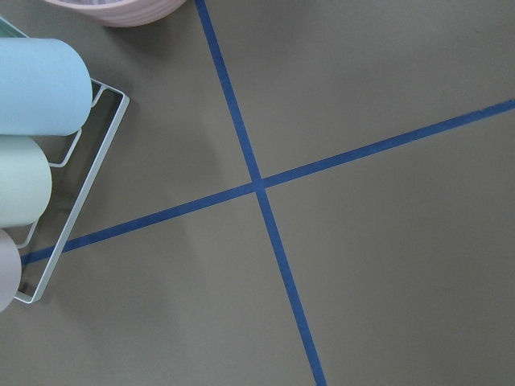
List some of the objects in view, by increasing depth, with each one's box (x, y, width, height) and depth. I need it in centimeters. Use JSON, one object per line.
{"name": "light blue cup", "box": [0, 38, 92, 98], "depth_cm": 26.6}
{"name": "light blue cup", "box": [0, 135, 52, 93], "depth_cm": 27.4}

